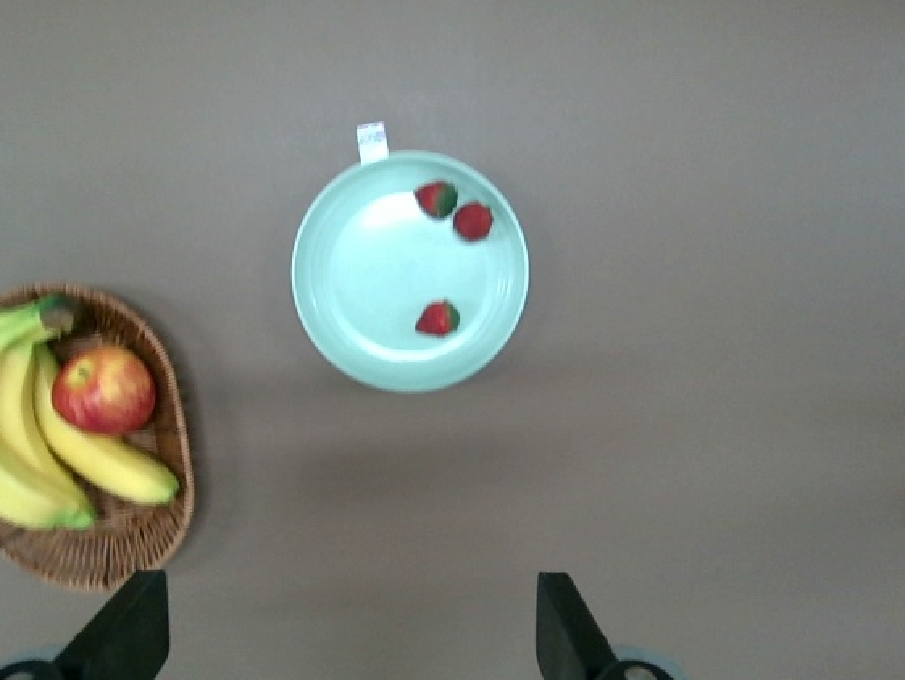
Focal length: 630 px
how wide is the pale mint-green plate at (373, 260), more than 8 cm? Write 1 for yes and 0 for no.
1
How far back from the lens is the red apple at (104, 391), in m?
It's roughly 0.496 m from the lens.
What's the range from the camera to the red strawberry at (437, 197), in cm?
It's about 51.4 cm away.
